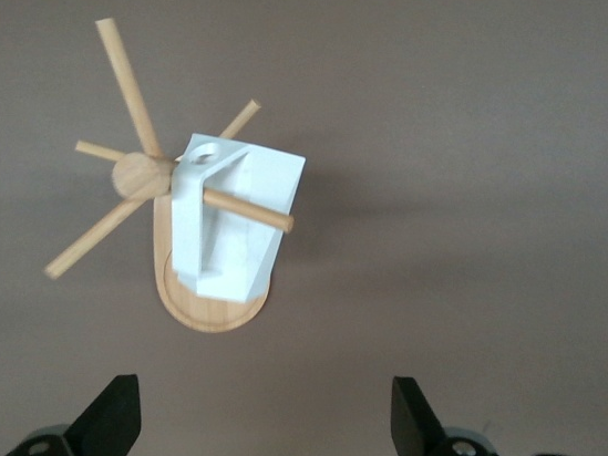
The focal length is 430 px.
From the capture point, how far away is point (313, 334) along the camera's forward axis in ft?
1.786

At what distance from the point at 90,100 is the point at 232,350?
342 mm

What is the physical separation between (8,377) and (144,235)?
249 mm

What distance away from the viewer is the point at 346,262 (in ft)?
1.766

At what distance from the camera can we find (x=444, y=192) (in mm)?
541

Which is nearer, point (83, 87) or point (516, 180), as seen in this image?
point (83, 87)

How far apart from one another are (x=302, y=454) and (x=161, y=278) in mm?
301

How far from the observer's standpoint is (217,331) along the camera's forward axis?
0.519 m

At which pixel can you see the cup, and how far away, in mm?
(235, 225), 268 mm

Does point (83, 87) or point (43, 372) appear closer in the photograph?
point (83, 87)

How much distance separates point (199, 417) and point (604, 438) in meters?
0.563

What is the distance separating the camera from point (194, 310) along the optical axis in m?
0.515

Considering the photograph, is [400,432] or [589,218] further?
[589,218]

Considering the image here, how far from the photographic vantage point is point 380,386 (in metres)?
0.562

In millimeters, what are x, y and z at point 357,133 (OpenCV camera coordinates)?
(64, -114, 522)

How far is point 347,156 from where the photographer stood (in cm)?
52.4

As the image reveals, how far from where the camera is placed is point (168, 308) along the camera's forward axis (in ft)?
1.671

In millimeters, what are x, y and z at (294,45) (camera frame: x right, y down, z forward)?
(-12, -212, 504)
